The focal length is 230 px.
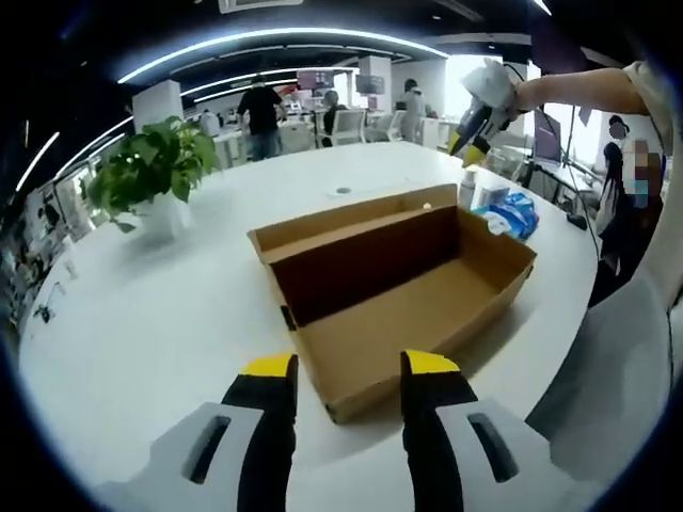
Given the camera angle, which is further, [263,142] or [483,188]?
[263,142]

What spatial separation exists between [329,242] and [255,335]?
146 millimetres

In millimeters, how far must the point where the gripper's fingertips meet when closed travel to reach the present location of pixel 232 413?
79

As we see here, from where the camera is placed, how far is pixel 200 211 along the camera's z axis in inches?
21.45

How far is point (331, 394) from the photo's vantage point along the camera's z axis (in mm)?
191

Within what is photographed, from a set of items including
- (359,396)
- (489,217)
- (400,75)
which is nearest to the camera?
(359,396)

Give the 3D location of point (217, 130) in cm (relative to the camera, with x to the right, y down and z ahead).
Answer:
(-304.7, -282.6, 394.0)

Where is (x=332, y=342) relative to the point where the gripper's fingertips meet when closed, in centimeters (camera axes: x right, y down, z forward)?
(-1.7, 5.0, 11.5)

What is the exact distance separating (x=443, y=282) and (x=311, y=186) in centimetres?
46.3

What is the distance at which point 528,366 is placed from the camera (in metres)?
0.19

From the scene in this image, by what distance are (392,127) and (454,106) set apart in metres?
2.67

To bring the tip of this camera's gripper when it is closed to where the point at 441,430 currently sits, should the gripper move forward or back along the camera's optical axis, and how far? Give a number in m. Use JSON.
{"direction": "back", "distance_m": 0.075}

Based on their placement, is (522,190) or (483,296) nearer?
(483,296)

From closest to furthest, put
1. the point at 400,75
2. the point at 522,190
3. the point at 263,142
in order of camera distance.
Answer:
the point at 522,190, the point at 263,142, the point at 400,75

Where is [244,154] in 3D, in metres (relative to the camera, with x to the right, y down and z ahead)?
(-1.453, -1.379, 2.656)

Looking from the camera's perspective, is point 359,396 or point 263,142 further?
point 263,142

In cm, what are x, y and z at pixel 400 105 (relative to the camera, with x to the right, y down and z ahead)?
(74.4, -218.7, 273.2)

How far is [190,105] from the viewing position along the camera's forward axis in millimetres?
3919

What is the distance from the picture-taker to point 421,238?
0.31 m

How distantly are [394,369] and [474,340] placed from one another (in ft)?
0.35

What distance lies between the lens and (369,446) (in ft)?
0.49

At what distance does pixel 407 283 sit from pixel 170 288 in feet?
1.32

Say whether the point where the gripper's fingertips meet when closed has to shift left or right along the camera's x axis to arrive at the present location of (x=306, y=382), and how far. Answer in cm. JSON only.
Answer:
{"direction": "left", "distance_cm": 4.2}

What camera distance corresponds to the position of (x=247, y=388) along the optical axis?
0.07m

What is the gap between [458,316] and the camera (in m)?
0.26

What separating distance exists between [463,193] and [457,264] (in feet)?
0.57

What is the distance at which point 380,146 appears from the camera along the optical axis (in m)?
1.07
